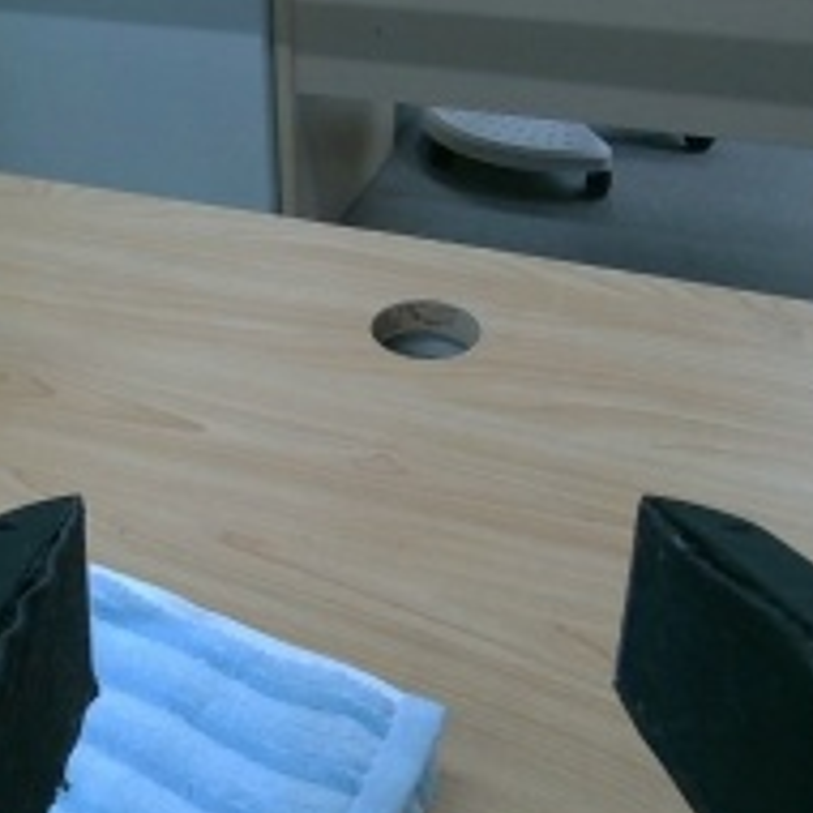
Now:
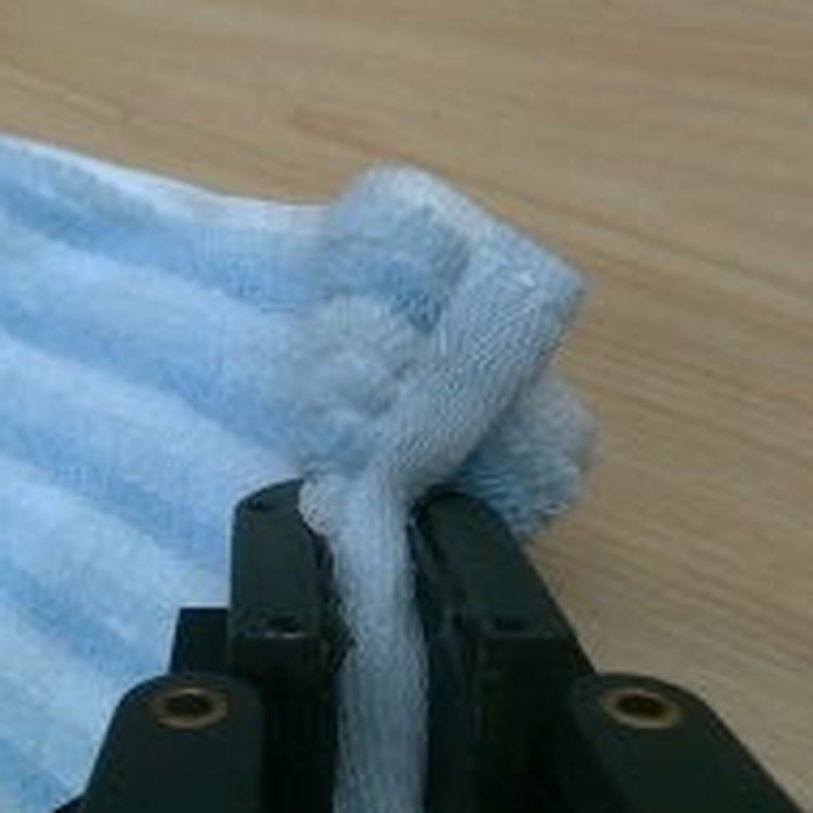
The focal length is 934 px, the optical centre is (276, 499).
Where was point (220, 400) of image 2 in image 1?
[196, 711]
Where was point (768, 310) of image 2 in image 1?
[486, 657]
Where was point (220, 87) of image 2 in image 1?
[179, 516]
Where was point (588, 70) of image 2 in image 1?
[392, 514]
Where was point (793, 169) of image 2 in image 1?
[501, 576]
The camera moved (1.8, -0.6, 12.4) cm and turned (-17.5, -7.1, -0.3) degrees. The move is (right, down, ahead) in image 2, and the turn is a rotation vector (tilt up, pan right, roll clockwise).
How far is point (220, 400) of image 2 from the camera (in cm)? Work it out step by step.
Same point in image 1: (196, 711)
Lens distortion: small
Corrected for the turn = (196, 711) rotated by (17.5, 7.1, 0.3) degrees = (313, 421)
Shift in x = 313 - 220 = 93 px
Pixels from centre = 313 - 276 = 37 px
Depth = (focal length * move right - pixels from centre * move ahead) / shift = (934 * 1.8 - 37 * 12.4) / 93 = (1681.2 - 458.8) / 93 = 1222.4 / 93 = 13.1 cm
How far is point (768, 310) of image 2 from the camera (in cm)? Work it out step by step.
Same point in image 1: (486, 657)
Lens distortion: small
Corrected for the turn = (486, 657) rotated by (17.5, 7.1, 0.3) degrees = (611, 371)
Shift in x = 611 - 768 = -157 px
Pixels from centre = 611 - 276 = 335 px
Depth = (focal length * move right - pixels from centre * move ahead) / shift = (934 * 1.8 - 335 * 12.4) / (-157) = (1681.2 - 4154) / (-157) = -2472.8 / (-157) = 15.8 cm
